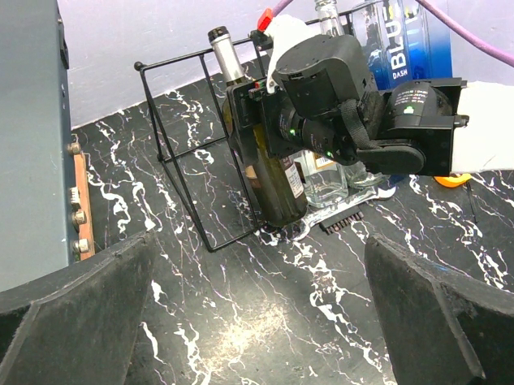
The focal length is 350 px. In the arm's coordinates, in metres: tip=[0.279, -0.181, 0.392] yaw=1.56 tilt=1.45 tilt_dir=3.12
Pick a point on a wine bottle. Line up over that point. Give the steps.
Wine bottle: pixel (272, 175)
Where the gripper would land: (236, 363)
Gap right in the picture ≈ 0.037 m
Gap up in the picture ≈ 0.233 m
Picture right, in the arm's axes = (cos(yaw), sin(yaw)) = (cos(1.56), sin(1.56)) = (0.011, 1.000)
Picture up, in the arm's axes = (-sin(yaw), cos(yaw)) = (-1.000, 0.011)
Move = gap right × picture right + gap up × picture up = 0.037 × (0.011, 1.000) + 0.233 × (-1.000, 0.011) = (-0.233, 0.040) m
New position = tip + move = (0.279, -0.181) + (-0.233, 0.040) = (0.046, -0.141) m
Length of the move = √((-0.233)² + 0.040²) = 0.236 m
Lined up to begin with (within 0.02 m)? 0.236 ≥ 0.02, so no
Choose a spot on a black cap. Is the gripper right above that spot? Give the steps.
Black cap: pixel (219, 32)
Where the gripper would land: (236, 363)
Gap right in the picture ≈ -0.045 m
Gap up in the picture ≈ 0.369 m
Picture right, in the arm's axes = (cos(yaw), sin(yaw)) = (cos(1.56), sin(1.56)) = (0.011, 1.000)
Picture up, in the arm's axes = (-sin(yaw), cos(yaw)) = (-1.000, 0.011)
Move = gap right × picture right + gap up × picture up = -0.045 × (0.011, 1.000) + 0.369 × (-1.000, 0.011) = (-0.369, -0.041) m
New position = tip + move = (0.279, -0.181) + (-0.369, -0.041) = (-0.090, -0.222) m
Length of the move = √((-0.369)² + (-0.041)²) = 0.371 m
Lined up (within 0.02 m)? 0.371 ≥ 0.02, so no
